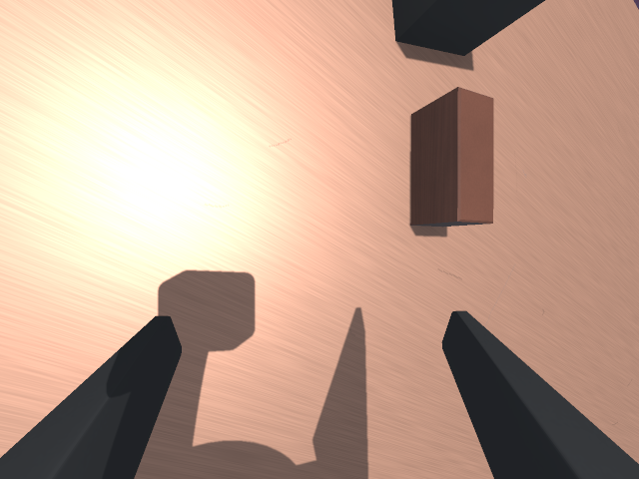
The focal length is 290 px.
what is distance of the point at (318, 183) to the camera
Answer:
about 5.8 inches
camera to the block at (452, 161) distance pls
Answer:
about 5.6 inches
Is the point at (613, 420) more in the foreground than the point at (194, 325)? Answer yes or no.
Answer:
no
